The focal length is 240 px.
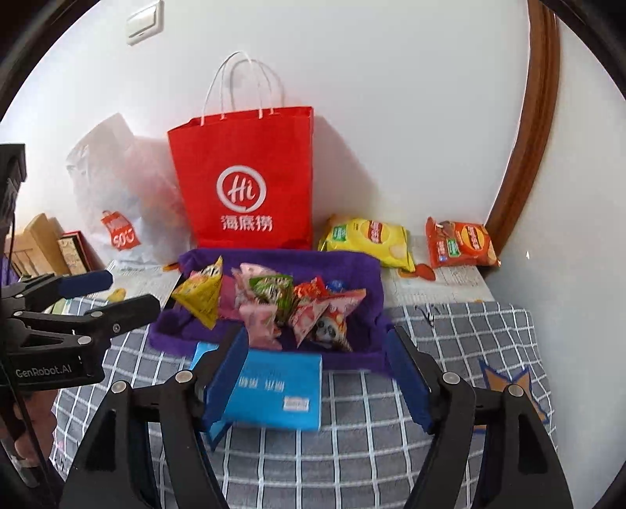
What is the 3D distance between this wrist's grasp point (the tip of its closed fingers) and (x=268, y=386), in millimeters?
144

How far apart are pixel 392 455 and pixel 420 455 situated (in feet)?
0.120

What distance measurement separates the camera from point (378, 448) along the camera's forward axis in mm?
222

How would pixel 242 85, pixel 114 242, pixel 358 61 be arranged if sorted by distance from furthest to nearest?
pixel 114 242 → pixel 242 85 → pixel 358 61

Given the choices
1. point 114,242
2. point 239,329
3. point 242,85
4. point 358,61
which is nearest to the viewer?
point 239,329

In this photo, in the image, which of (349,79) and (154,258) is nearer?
(349,79)

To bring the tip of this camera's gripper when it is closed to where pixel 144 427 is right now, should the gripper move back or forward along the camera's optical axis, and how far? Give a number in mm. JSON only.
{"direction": "back", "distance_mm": 71}

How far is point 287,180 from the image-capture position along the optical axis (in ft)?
1.148

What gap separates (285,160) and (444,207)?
1.262 feet

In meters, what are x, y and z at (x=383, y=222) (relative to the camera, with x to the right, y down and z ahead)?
(0.137, -0.095, 0.499)

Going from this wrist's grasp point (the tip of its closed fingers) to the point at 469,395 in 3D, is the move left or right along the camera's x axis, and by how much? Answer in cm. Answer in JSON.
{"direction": "right", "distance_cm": 5.0}

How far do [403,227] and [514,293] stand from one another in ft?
1.112

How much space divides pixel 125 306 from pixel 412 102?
490 mm

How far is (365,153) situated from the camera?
1.387 ft

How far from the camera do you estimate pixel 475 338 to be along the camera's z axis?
0.331m

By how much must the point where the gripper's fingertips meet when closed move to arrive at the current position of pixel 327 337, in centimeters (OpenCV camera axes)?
(1.0, 5.5, 17.6)

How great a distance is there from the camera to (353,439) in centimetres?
23.3

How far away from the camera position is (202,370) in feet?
0.255

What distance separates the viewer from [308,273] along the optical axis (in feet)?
1.413

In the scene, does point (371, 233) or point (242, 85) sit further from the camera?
point (371, 233)

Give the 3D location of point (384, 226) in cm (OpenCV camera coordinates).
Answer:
(13.6, -8.4, 48.7)

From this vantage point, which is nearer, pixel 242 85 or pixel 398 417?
pixel 398 417

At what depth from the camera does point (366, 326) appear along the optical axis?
0.329 metres

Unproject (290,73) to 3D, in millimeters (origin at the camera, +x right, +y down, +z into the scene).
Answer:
(-49, -327, 311)

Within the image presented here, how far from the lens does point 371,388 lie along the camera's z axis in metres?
0.284

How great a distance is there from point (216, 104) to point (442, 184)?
488 mm

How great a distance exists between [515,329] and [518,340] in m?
0.026
